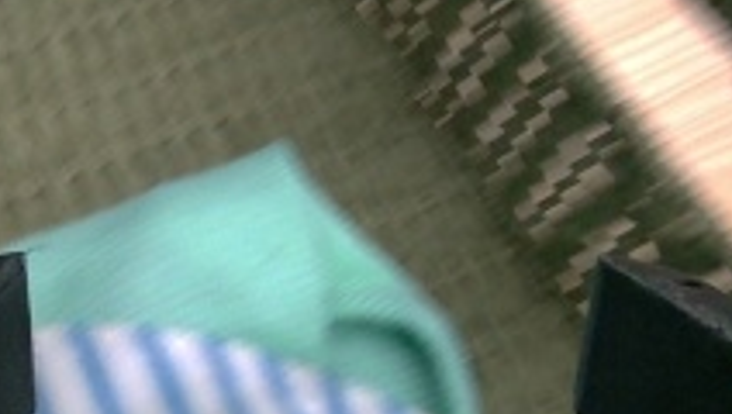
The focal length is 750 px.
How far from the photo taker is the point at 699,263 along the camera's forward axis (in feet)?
0.575

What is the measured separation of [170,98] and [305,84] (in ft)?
0.145

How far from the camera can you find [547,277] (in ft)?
0.744

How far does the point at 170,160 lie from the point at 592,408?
16.0cm

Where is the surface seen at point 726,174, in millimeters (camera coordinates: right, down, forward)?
(117, -10, 270)

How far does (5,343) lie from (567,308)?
174 mm

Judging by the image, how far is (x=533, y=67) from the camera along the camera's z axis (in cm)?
19.8

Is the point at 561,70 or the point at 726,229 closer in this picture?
the point at 726,229

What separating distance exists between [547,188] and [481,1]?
52mm

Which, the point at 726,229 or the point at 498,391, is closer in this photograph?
the point at 726,229

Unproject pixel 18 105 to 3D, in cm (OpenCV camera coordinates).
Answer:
(-10.9, -3.3, 22.5)

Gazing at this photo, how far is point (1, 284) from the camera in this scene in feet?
0.268

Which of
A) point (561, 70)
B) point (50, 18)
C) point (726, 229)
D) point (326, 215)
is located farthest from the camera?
point (50, 18)

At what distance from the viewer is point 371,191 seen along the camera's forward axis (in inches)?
9.26

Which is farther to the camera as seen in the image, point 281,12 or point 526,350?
point 281,12

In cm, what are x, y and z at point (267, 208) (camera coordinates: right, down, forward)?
(-2.7, 0.1, 19.9)

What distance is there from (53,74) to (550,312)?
17.0 centimetres

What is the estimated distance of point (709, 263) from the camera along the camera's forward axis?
0.173 metres

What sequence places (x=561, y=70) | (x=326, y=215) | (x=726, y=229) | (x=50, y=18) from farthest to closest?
(x=50, y=18)
(x=326, y=215)
(x=561, y=70)
(x=726, y=229)

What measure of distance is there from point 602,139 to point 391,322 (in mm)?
67

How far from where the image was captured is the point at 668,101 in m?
0.280

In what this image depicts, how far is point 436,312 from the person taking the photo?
222mm

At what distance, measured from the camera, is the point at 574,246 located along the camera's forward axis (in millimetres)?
211
